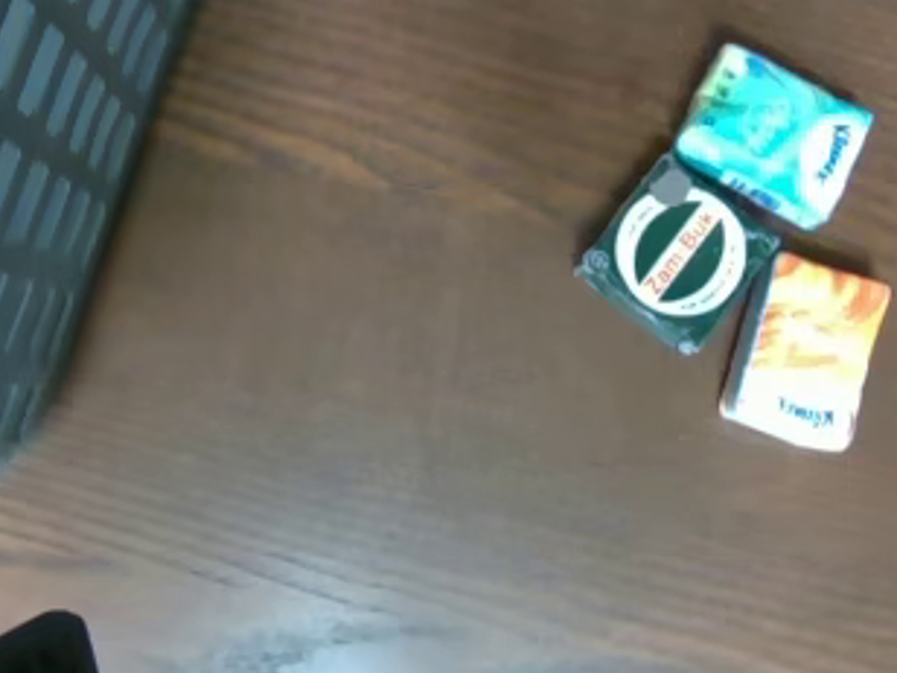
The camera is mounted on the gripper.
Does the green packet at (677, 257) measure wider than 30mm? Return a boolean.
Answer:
True
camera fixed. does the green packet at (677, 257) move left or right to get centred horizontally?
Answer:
left
